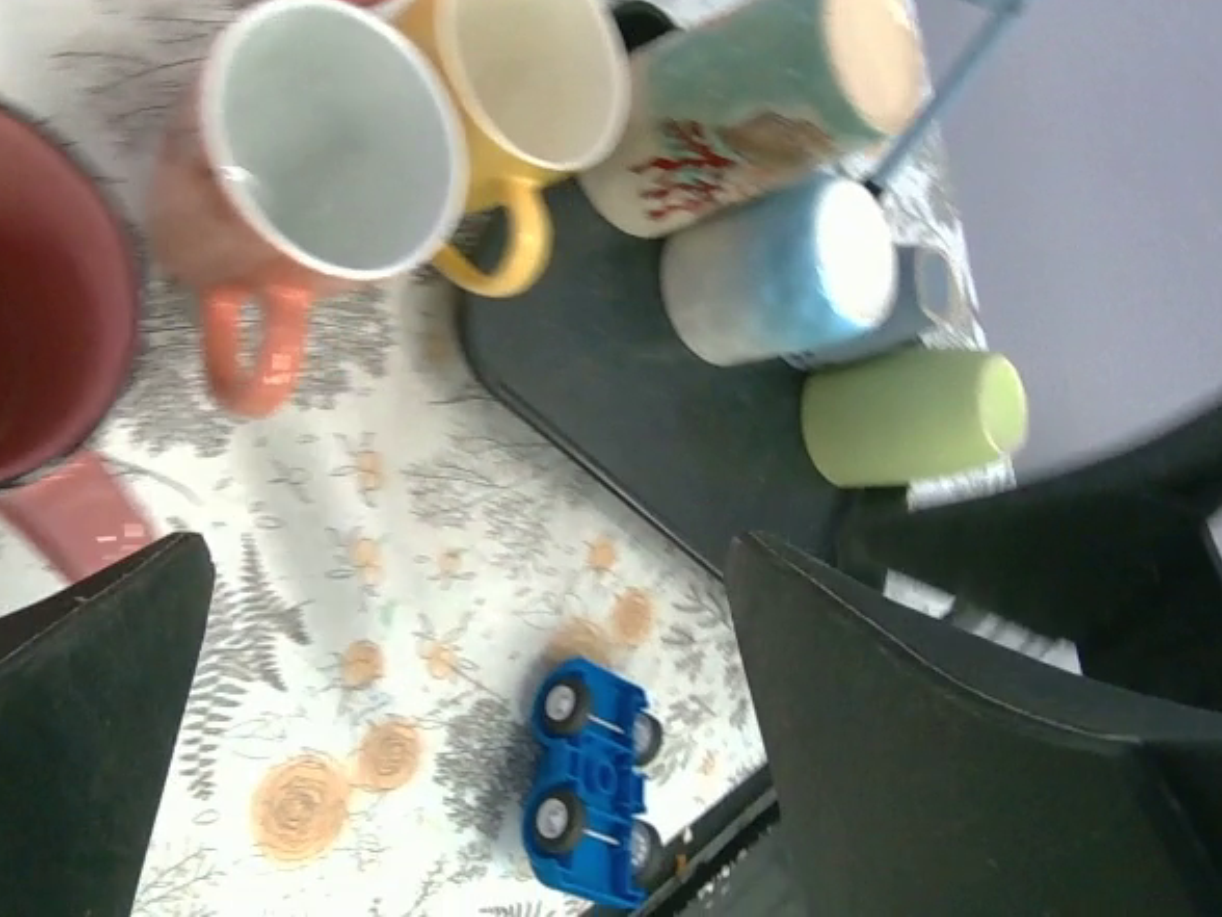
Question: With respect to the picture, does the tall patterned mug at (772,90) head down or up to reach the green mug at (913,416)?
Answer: down

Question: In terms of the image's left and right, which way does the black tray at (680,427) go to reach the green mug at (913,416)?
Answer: right

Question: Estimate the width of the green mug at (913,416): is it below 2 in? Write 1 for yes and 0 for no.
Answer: 0

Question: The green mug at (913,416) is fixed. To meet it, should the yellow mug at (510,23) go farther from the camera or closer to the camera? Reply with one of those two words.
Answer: farther

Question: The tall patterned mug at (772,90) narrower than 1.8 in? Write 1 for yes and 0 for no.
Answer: 0

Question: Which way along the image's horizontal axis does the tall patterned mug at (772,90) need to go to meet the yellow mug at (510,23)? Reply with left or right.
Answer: left

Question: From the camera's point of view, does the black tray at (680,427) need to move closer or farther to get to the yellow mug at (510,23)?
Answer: closer

